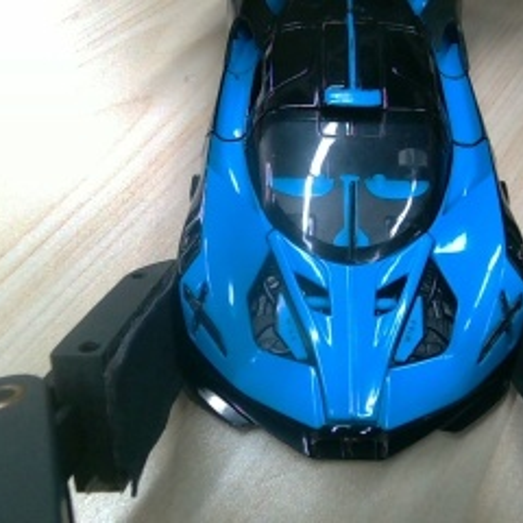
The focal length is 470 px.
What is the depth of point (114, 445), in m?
0.064
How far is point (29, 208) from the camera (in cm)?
12.6
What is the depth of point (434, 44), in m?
0.106
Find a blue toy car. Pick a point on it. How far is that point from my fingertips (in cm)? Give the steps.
Where the fingertips would meet: pixel (336, 293), depth ≈ 11.4 cm
Blue toy car: pixel (351, 258), depth ≈ 9.1 cm
Forward = object depth − fingertip depth = 9.1 − 11.4 = -2.3 cm
Right of the fingertips ≈ 0.1 cm
Down from the fingertips ≈ -0.8 cm
Distance = √(forward² + right² + down²) = √((-2.3)² + 0.1² + (-0.8)²) = 2.4 cm
